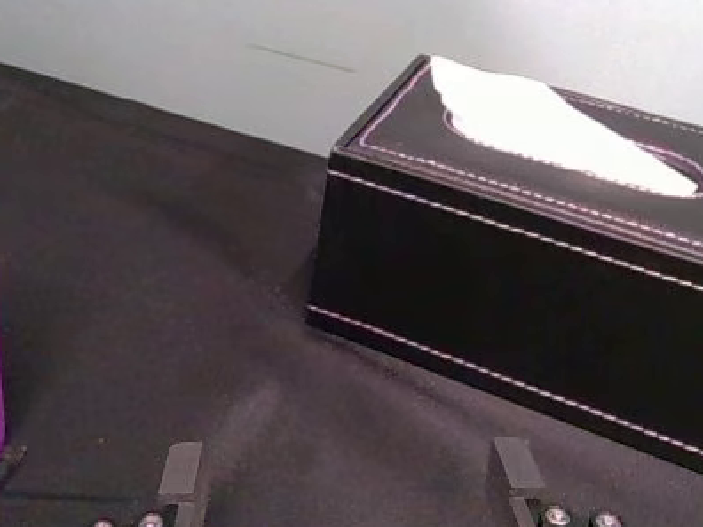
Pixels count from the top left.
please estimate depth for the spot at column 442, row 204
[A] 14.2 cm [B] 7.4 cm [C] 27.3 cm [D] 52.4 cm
[C] 27.3 cm
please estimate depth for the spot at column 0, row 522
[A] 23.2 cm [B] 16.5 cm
[A] 23.2 cm
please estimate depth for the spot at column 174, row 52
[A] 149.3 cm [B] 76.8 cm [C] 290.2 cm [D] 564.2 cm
[B] 76.8 cm
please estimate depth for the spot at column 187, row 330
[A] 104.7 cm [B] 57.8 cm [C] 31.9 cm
[C] 31.9 cm
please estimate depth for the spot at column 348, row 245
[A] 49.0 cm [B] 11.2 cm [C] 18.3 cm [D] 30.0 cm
[D] 30.0 cm
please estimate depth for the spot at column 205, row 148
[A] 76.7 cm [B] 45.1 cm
[B] 45.1 cm
